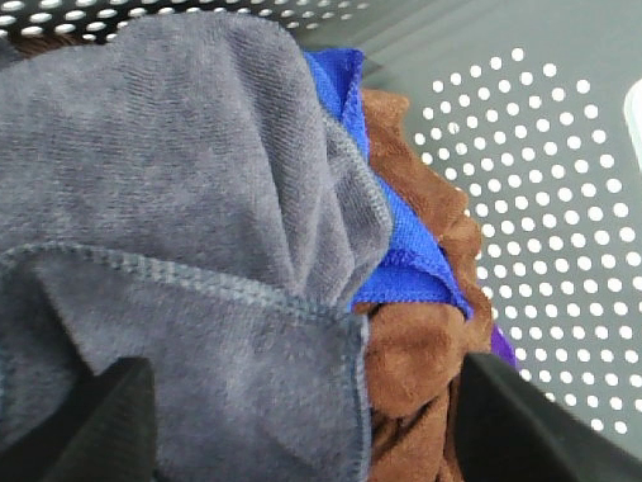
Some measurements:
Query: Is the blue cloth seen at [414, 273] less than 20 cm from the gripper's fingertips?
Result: yep
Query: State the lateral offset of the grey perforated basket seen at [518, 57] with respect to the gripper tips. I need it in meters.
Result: right: 0.091
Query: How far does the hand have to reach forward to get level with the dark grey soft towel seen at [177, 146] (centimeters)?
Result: 7.1
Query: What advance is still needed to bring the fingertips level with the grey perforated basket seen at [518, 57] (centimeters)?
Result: 16.6
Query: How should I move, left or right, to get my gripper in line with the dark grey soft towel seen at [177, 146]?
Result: left
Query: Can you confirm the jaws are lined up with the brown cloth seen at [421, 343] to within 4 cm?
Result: nope
